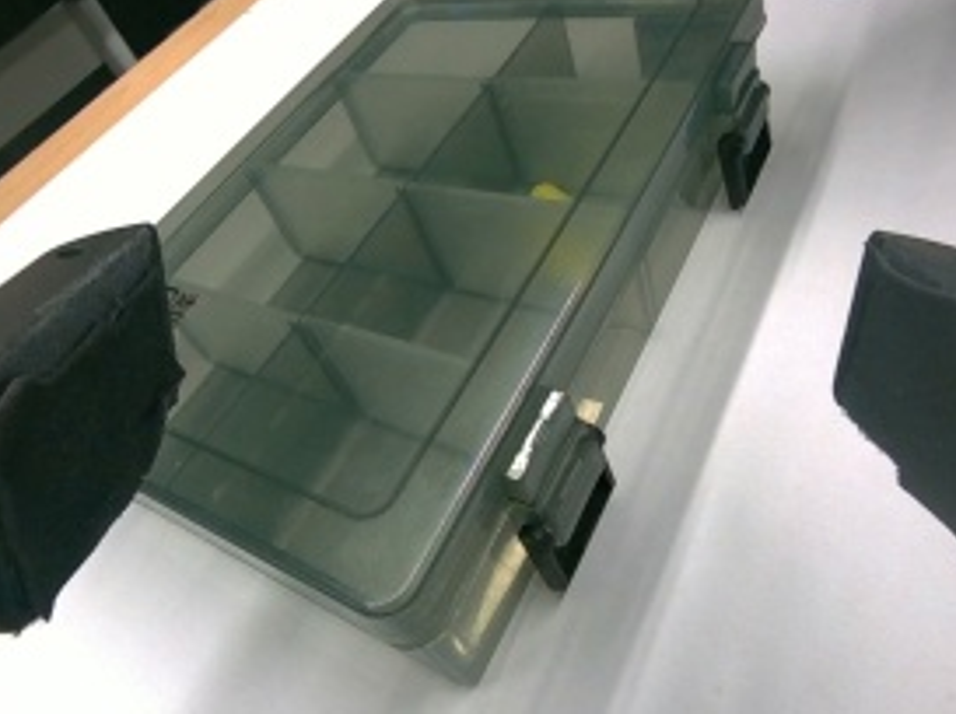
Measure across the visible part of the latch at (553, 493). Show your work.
Real size ≈ 2.6 cm
Edges: (525, 551), (588, 426)
Size in the image = √((588 - 525)² + (551 - 426)²) = 140 px
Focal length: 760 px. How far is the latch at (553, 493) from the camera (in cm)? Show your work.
Depth = focal length · real size / size in the image = 760 · 2.6 / 140 = 14.1 cm
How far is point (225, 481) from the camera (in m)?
0.147
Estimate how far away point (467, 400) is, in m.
0.142
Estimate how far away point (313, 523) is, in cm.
13.4
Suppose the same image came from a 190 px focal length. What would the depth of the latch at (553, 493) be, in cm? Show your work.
Depth = focal length · real size / size in the image = 190 · 2.6 / 140 = 3.5 cm
